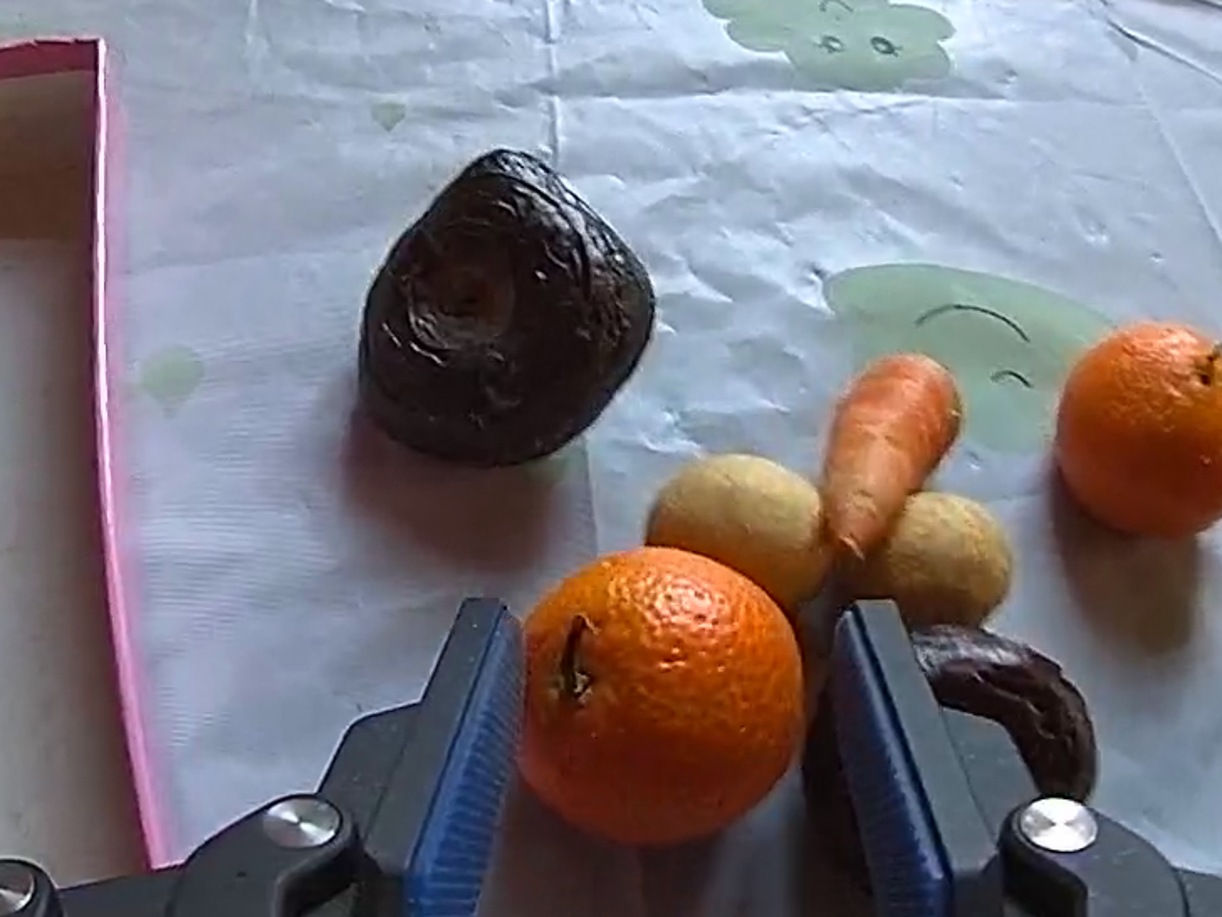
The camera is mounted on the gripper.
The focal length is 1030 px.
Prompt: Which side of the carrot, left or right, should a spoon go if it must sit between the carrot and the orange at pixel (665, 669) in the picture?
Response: left

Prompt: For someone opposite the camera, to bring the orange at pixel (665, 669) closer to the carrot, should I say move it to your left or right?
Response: left

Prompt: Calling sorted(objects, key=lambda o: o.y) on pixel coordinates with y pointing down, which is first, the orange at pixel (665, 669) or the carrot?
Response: the carrot

